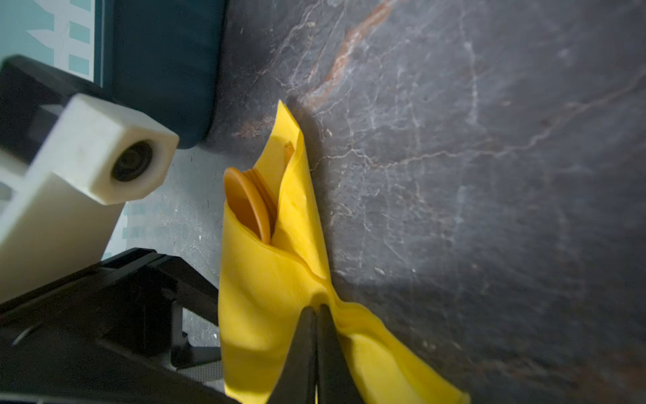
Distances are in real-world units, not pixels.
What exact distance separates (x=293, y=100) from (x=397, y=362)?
0.364ft

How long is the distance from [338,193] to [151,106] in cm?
13.4

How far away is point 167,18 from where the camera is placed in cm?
13.6

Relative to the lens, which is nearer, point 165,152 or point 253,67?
point 165,152

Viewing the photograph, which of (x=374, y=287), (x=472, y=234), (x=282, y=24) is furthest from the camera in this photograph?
(x=282, y=24)

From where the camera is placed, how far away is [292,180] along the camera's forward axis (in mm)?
98

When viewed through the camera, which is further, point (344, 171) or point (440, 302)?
point (344, 171)

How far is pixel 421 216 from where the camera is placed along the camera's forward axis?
71mm

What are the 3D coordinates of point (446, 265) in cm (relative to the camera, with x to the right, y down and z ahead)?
(3.8, 2.0, 6.6)

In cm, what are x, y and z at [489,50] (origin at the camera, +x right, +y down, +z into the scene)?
(4.6, -3.6, 6.0)

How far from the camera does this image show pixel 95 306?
9.5cm

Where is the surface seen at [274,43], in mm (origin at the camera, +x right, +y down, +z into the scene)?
(-24, -79, 127)

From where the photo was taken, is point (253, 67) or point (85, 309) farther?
point (253, 67)

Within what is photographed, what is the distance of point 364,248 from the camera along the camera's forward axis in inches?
3.38

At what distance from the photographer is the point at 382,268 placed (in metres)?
0.080

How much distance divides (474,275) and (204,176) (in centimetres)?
19.7

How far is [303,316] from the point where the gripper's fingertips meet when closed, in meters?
0.013

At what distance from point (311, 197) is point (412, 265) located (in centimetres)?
4.6

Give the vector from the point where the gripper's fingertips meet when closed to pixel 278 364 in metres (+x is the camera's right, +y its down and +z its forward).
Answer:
(-0.016, 0.019, 0.004)

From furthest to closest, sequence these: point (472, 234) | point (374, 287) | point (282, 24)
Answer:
point (282, 24) → point (374, 287) → point (472, 234)

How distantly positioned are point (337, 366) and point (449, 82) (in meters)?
0.083

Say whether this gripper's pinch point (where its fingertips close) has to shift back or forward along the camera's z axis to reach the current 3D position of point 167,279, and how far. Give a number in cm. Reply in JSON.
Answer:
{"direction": "forward", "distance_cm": 2.5}

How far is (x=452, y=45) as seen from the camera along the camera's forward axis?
0.066 metres

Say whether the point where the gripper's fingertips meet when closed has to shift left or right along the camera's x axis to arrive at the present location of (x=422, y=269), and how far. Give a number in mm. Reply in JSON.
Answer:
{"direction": "right", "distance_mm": 34}

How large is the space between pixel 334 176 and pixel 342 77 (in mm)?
38

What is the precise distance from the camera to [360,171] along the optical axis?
0.286 ft

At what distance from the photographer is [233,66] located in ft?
0.526
